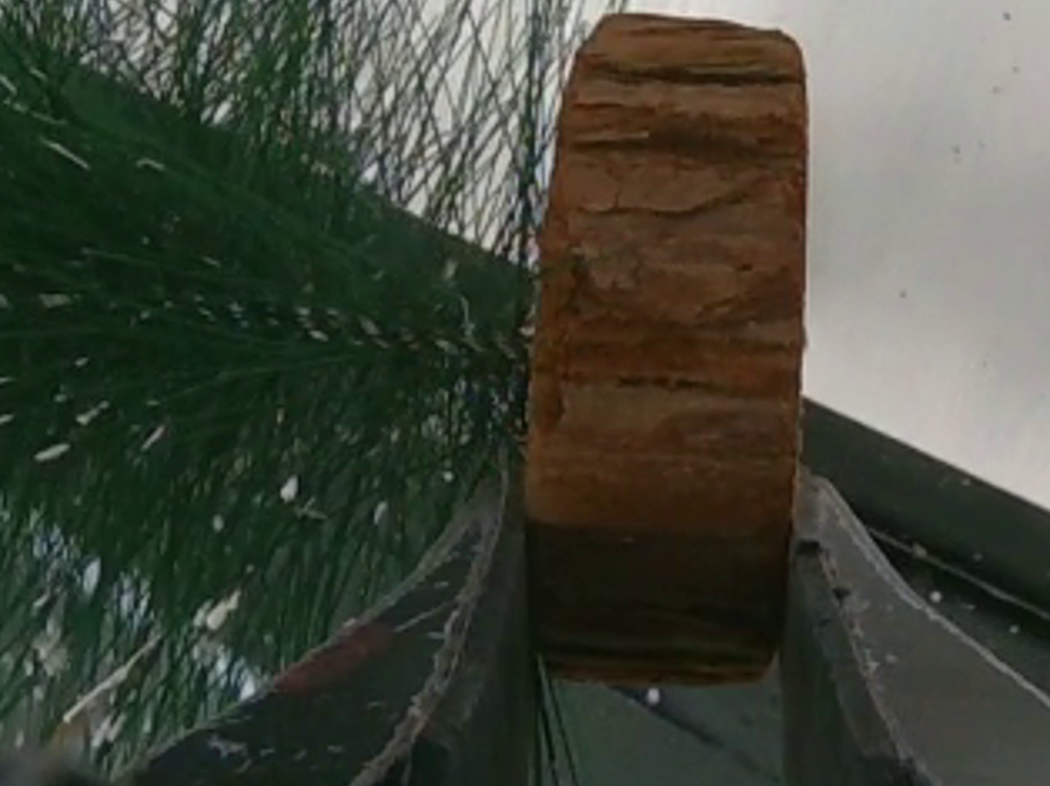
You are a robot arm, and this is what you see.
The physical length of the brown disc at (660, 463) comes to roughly 7 cm.
